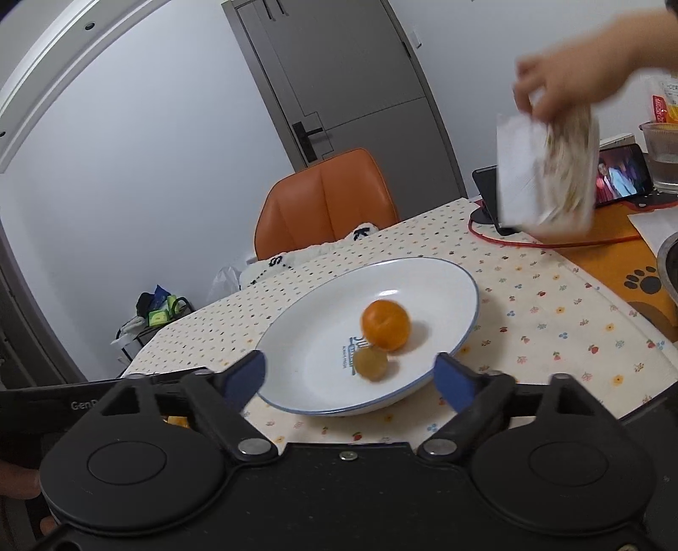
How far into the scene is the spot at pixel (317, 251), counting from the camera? 84.0 cm
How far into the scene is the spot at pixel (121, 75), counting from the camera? 130.8 cm
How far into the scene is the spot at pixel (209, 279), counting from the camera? 187.8 cm
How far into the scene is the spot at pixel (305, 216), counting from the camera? 92.8 cm
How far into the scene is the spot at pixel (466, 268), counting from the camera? 34.4 cm
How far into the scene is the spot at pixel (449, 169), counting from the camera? 171.5 cm
